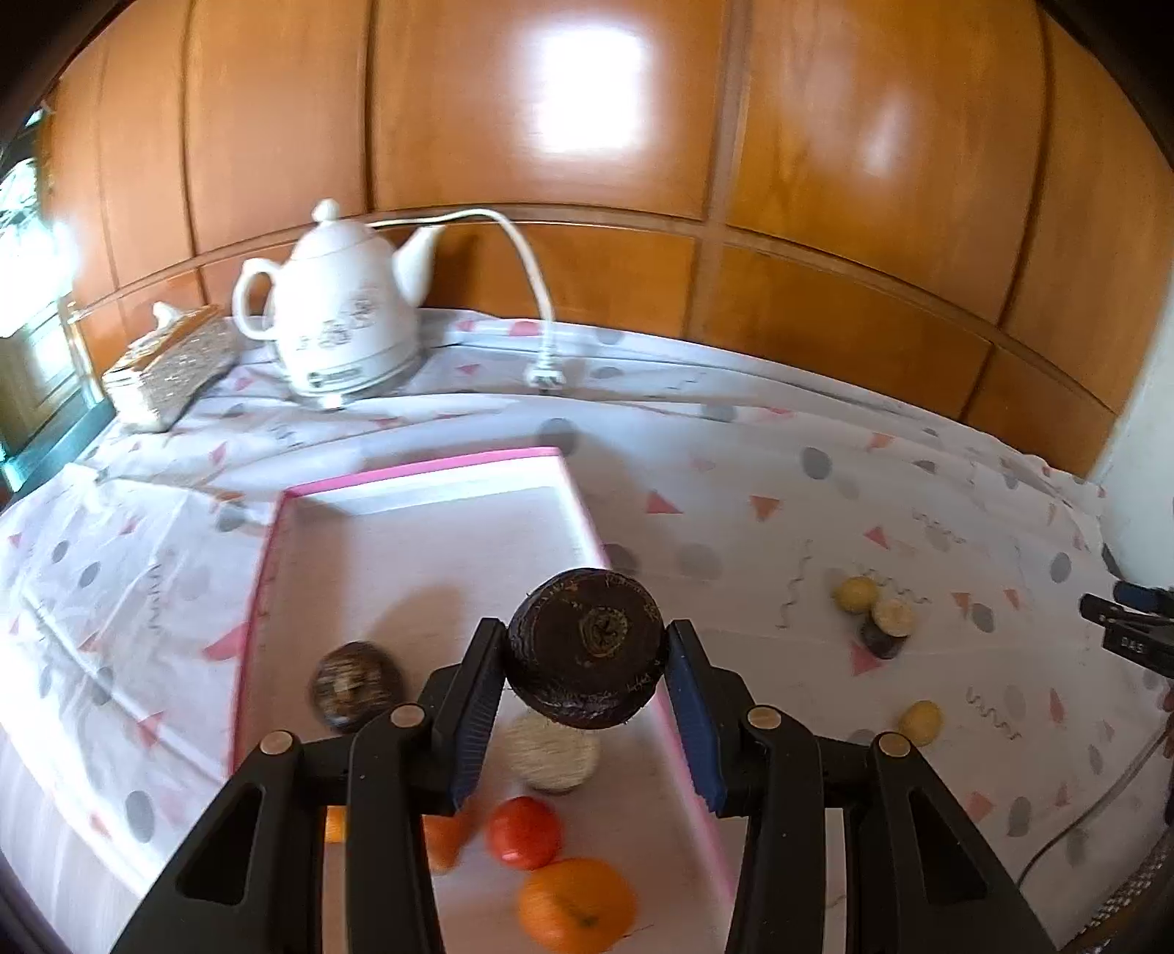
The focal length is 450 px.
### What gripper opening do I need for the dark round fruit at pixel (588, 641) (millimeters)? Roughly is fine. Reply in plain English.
I'd estimate 40 mm.

